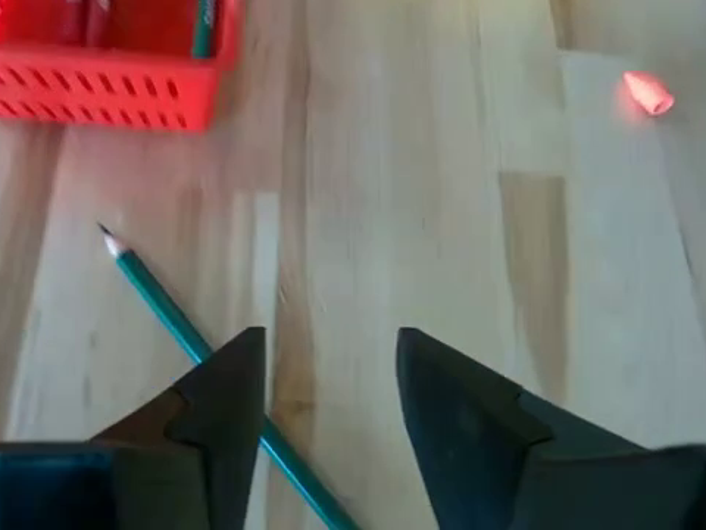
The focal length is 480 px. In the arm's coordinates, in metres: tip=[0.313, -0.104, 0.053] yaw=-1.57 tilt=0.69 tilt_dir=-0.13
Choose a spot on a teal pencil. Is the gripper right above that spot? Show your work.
Teal pencil: at (166, 309)
Where the gripper would land: (306, 382)
Offset right in the image ≈ -0.050 m
Offset up in the image ≈ 0.025 m
Image right, in the arm's axes = (cos(yaw), sin(yaw)) = (cos(-1.57), sin(-1.57)) = (0.001, -1.000)
Image up, in the arm's axes = (-sin(yaw), cos(yaw)) = (1.000, 0.001)
Move = offset right × image right + offset up × image up = -0.050 × (0.001, -1.000) + 0.025 × (1.000, 0.001) = (0.025, 0.050) m
Goal = tip + move = (0.313, -0.104) + (0.025, 0.050) = (0.338, -0.054) m
Length of the move = √(0.025² + 0.050²) = 0.056 m
Lined up (within 0.02 m)? 0.056 ≥ 0.02, so no
